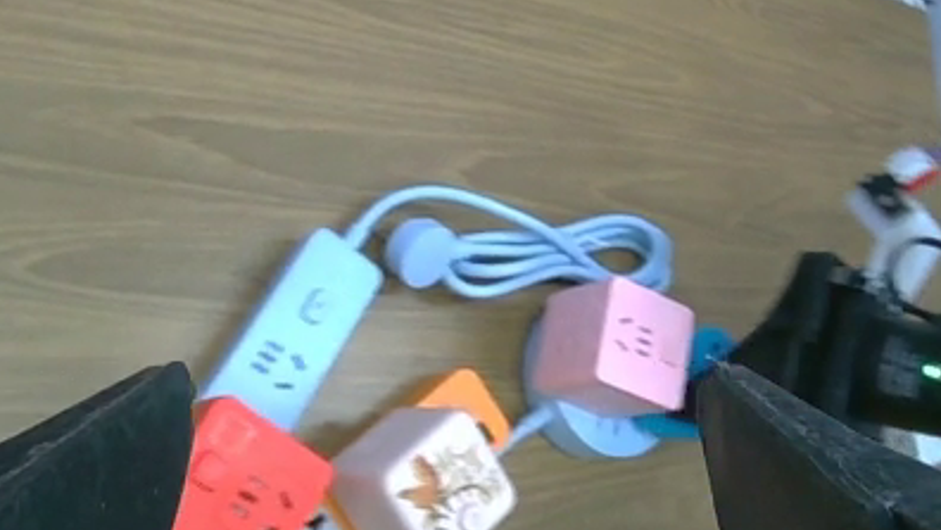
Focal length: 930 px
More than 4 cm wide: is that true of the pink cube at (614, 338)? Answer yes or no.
yes

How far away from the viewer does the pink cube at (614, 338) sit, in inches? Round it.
about 19 in

